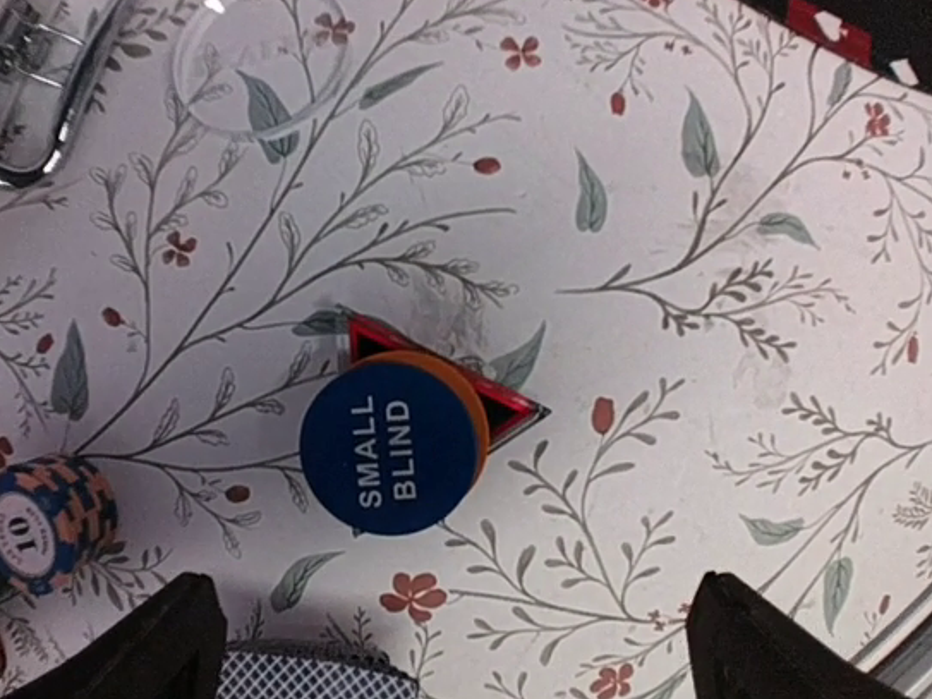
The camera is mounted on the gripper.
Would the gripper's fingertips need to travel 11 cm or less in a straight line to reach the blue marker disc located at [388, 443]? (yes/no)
yes
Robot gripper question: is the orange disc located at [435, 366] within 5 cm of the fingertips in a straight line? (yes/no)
no
